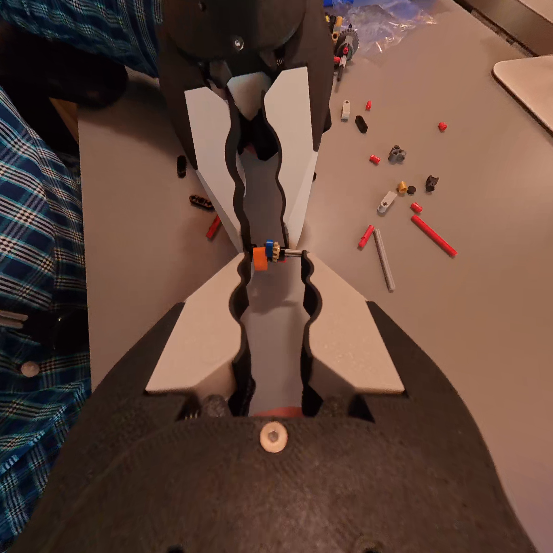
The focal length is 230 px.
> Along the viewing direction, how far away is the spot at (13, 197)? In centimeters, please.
14.8 centimeters
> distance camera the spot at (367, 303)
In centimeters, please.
9.3 centimeters
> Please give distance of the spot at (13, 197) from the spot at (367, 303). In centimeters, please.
22.1 centimeters
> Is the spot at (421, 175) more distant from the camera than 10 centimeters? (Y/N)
Y
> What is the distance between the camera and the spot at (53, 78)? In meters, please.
0.241 meters
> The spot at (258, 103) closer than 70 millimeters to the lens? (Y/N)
N
